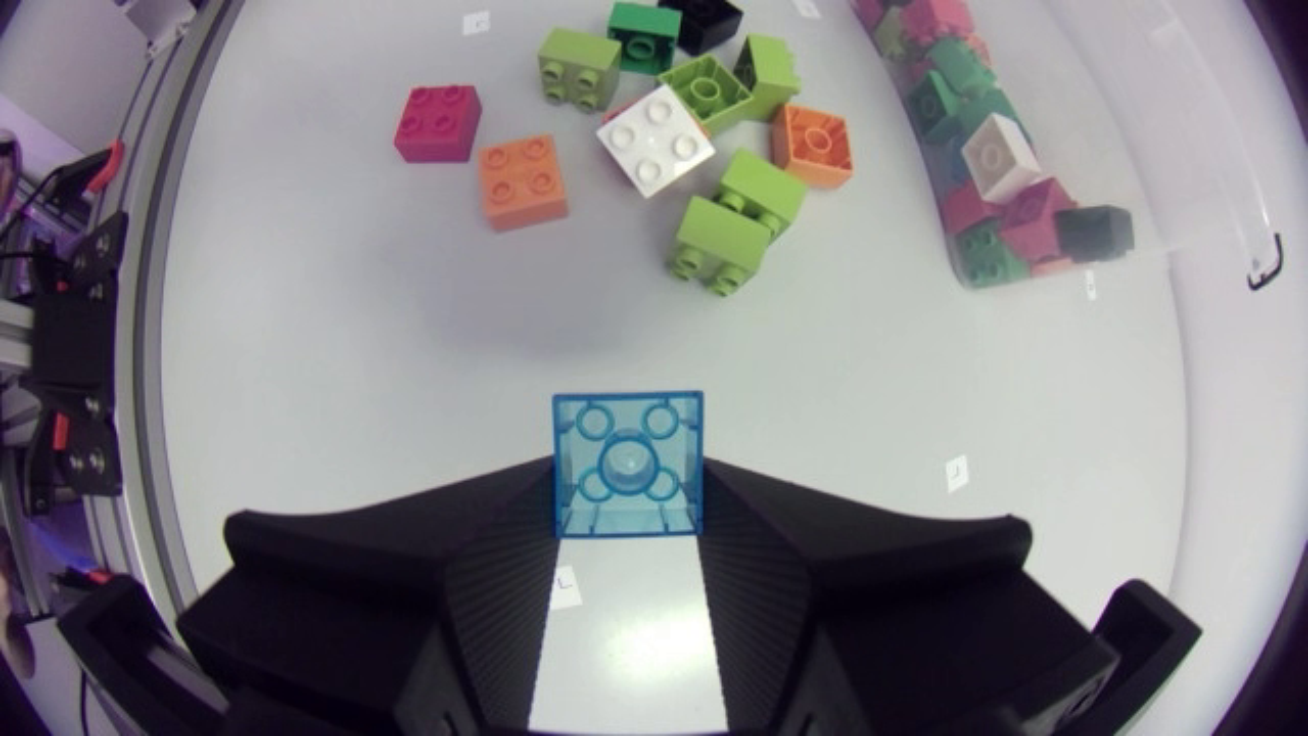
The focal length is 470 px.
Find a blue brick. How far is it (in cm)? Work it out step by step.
Pixel: (628, 465)
Opposite edges: (553, 466), (701, 463)
Apparent size = √((701 − 553)² + (466 − 463)²) = 148 px
Actual size ≈ 3.4 cm
Distance from the camera = focal length × actual size ÷ apparent size = 470 × 3.4 ÷ 148 = 10.8 cm
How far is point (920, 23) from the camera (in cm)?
16.8
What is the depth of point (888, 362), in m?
0.19
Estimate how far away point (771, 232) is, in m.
0.17
